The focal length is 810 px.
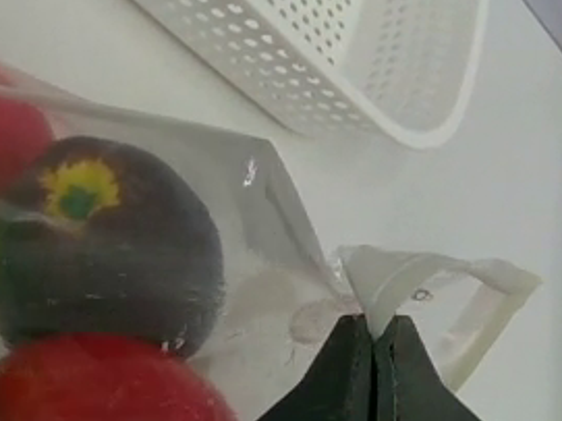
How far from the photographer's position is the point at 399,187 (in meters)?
0.577

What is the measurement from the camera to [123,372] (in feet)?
0.724

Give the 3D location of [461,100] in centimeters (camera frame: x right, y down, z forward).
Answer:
(11.1, -6.7, 48.9)

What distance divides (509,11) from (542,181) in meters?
0.164

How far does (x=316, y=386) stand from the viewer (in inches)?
4.23

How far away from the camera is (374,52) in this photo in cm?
54.8

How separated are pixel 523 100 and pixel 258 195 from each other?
1.297 feet

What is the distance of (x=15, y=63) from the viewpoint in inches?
14.71

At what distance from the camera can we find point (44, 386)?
21.3cm

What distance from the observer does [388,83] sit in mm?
526

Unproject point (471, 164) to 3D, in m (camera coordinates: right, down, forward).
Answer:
(0.157, -0.037, 0.656)

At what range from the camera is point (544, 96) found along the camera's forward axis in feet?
2.567

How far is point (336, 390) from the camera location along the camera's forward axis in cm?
10.5

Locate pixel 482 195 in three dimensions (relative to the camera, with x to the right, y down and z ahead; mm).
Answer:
(168, -12, 664)
